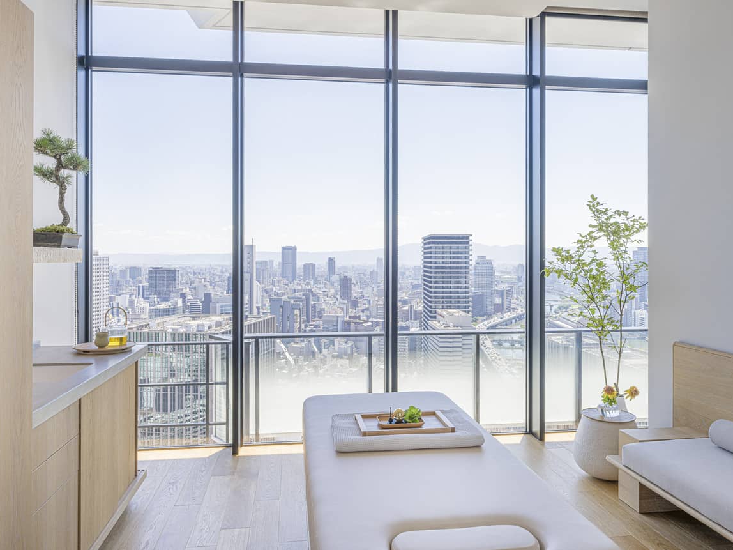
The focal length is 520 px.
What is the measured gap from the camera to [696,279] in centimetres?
285

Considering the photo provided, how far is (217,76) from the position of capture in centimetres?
363

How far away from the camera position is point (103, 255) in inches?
141

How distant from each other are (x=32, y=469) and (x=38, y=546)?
0.26m

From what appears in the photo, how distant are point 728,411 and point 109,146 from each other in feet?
13.1

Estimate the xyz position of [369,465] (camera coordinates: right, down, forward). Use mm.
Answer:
(11, 735, 2004)

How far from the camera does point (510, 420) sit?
393cm

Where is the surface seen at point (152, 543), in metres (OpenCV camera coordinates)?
(-0.97, 1.22, 2.35)

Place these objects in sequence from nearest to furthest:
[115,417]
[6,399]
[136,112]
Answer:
[6,399] → [115,417] → [136,112]

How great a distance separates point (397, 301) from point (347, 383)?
71 cm

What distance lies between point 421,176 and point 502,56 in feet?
3.61

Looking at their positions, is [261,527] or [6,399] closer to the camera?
[6,399]

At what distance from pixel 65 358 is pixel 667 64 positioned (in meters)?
3.64

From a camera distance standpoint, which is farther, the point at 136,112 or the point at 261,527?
the point at 136,112

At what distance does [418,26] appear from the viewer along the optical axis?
149 inches

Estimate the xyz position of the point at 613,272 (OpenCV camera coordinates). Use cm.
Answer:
(183, -2, 388)

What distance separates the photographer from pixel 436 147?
385cm

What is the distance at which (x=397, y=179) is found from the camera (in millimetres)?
3784

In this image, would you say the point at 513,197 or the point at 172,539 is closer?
the point at 172,539

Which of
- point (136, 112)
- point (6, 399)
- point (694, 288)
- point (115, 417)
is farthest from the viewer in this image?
point (136, 112)

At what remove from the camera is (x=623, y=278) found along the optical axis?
3.33 metres

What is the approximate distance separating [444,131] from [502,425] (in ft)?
7.32

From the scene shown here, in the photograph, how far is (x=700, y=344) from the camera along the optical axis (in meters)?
2.84
